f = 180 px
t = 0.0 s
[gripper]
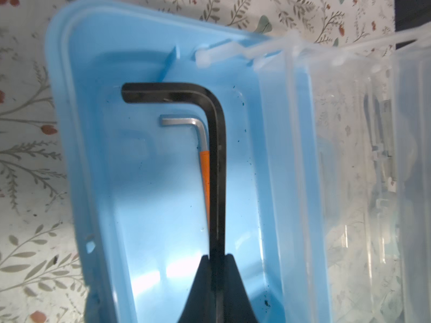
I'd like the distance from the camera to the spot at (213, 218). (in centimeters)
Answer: 8.6 centimetres
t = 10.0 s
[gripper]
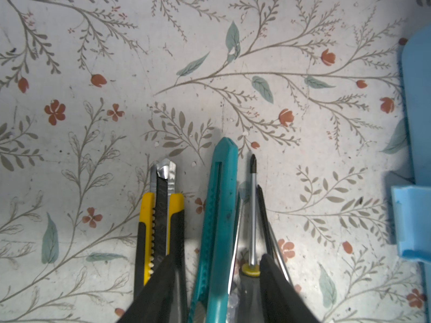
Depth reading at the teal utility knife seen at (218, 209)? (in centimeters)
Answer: 12.6 centimetres
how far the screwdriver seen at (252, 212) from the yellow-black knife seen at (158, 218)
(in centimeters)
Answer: 6.6 centimetres
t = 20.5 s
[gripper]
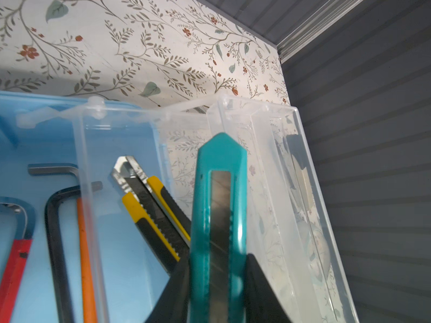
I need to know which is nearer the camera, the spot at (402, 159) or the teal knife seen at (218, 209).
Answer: The teal knife seen at (218, 209)
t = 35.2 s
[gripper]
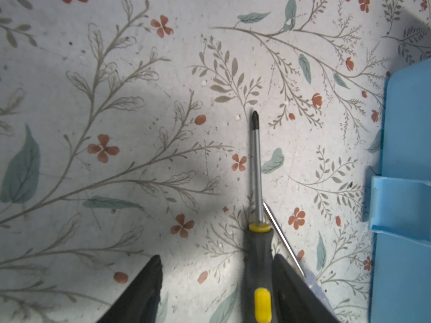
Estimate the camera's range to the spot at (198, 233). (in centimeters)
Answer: 12.0 centimetres
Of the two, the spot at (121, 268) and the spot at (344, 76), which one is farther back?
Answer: The spot at (344, 76)
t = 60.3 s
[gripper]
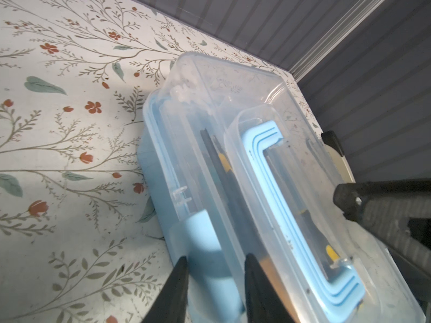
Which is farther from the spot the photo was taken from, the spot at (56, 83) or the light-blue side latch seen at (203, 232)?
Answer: The spot at (56, 83)
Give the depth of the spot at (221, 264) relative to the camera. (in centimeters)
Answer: 8.9 centimetres
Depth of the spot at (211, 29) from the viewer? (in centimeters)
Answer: 46.9 centimetres
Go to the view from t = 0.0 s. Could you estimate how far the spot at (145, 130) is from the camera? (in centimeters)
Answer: 14.7 centimetres
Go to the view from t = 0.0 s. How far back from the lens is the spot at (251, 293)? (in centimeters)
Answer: 20.0 centimetres
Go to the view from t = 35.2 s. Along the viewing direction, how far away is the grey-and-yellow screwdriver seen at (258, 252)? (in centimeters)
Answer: 11.9 centimetres
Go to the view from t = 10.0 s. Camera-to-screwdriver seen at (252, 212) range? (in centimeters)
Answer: 13.0 centimetres
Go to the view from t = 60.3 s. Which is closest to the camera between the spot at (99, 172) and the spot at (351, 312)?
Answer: The spot at (351, 312)
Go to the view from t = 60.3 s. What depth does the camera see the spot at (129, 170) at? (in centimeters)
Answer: 19.7 centimetres
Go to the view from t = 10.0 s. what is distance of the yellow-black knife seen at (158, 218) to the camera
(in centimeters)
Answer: 12.9 centimetres
